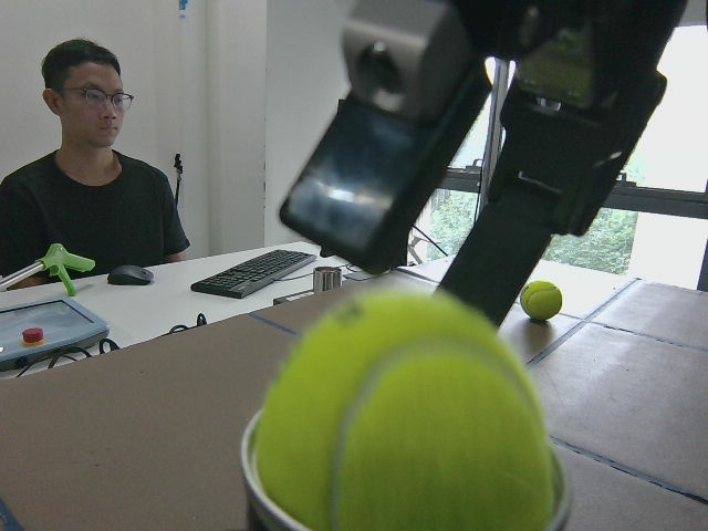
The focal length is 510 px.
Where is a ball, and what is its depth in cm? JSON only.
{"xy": [402, 420], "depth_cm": 15.8}
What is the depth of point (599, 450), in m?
0.497
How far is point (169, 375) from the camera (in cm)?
60.0
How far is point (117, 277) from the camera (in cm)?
125.8
